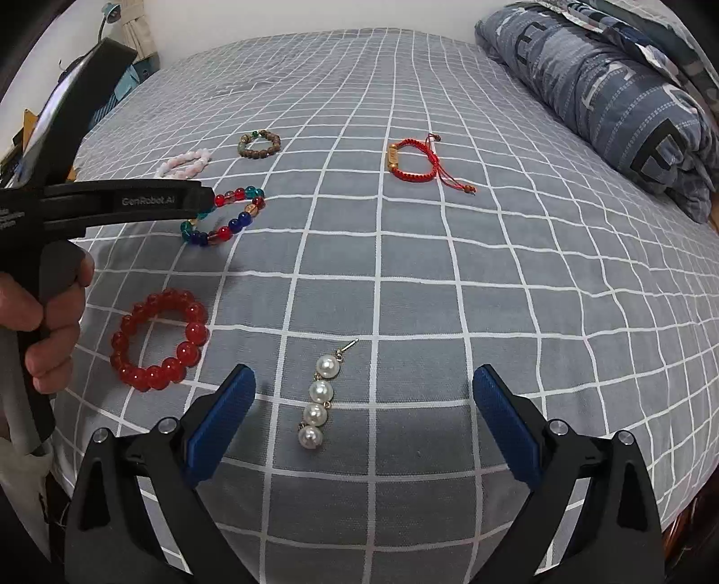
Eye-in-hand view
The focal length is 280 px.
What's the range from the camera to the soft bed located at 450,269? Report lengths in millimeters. 171
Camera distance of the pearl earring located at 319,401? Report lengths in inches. 4.9
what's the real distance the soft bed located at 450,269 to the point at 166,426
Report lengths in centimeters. 16.8
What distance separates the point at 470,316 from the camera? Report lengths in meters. 0.152
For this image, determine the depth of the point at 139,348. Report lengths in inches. 5.2
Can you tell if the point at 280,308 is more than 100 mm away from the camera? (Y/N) Y
